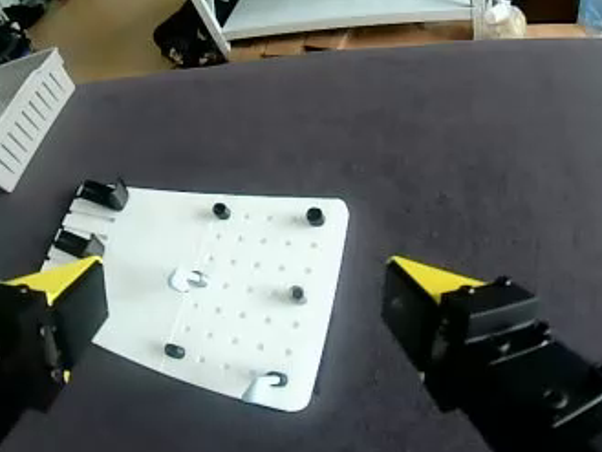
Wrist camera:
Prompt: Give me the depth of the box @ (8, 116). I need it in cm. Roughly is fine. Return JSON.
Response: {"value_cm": 41}

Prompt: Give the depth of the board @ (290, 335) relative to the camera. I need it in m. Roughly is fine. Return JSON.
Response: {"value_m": 0.26}

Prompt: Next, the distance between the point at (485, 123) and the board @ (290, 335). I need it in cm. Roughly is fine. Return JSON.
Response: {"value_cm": 23}

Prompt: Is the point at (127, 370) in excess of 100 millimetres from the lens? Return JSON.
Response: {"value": true}

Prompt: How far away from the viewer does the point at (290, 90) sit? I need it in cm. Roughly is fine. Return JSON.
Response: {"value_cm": 38}

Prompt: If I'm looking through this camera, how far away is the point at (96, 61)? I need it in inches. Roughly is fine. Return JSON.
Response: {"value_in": 83}

